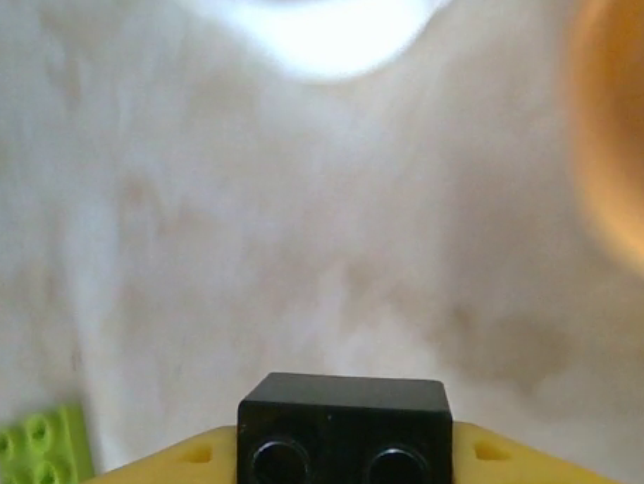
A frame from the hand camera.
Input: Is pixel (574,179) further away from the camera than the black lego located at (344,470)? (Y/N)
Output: Y
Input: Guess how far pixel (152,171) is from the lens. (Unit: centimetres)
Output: 21.8 centimetres
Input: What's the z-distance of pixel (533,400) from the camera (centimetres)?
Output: 16.8 centimetres
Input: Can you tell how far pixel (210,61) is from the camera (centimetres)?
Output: 22.1 centimetres
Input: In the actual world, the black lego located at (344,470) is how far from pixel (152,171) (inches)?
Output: 6.6 inches
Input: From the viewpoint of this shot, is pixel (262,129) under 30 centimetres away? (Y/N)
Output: Y
